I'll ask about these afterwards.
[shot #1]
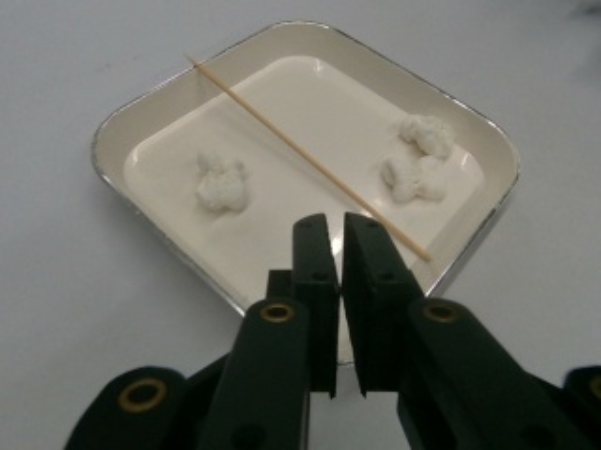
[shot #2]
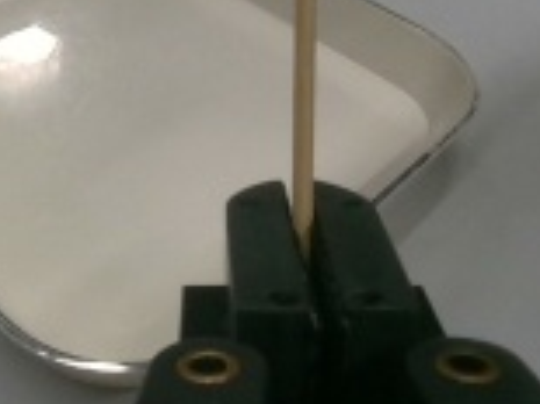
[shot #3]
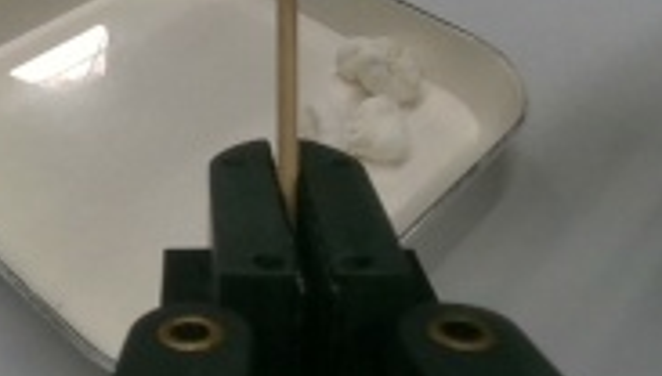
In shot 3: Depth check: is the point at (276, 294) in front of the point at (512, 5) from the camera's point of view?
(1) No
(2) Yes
(2) Yes
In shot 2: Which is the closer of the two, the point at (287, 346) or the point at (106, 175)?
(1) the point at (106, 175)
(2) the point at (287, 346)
(2) the point at (287, 346)
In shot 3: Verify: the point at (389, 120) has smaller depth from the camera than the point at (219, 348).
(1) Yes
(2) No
(2) No
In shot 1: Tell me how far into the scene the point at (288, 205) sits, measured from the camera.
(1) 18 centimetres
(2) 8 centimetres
(1) 18 centimetres
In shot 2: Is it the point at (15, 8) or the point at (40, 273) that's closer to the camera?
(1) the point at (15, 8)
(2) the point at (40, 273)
(2) the point at (40, 273)
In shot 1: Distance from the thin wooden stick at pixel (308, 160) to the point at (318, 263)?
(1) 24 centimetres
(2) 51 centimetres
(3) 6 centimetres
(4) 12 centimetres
(4) 12 centimetres
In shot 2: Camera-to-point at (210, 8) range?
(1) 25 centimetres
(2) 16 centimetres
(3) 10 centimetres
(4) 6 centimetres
(1) 25 centimetres
